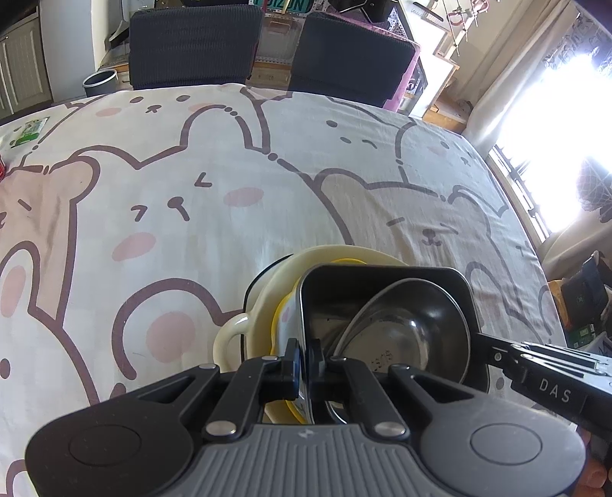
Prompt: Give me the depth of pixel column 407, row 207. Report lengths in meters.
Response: 0.386 meters

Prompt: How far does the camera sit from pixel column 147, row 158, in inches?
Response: 12.1 inches

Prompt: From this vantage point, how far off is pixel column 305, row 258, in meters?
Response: 0.223 meters

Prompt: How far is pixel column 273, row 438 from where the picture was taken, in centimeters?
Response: 5.5 centimeters

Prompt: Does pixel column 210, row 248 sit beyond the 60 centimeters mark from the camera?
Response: nope

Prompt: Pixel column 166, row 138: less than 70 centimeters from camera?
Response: yep

